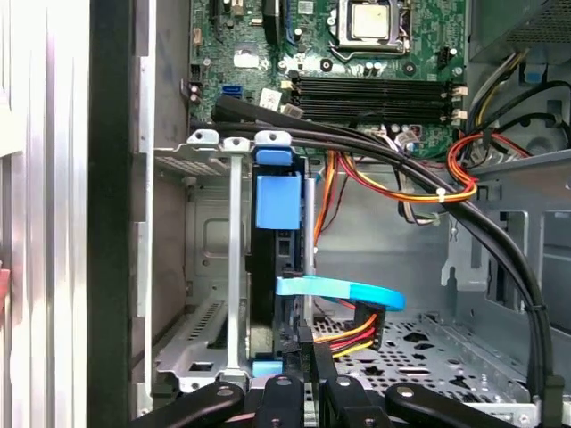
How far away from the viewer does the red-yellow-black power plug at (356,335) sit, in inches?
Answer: 7.4 in
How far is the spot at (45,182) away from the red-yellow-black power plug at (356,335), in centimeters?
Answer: 31.3 cm
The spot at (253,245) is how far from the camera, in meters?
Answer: 0.179 m
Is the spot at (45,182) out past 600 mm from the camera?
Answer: No
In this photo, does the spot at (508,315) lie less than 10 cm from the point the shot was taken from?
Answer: No
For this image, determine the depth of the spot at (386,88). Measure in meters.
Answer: 0.311 m
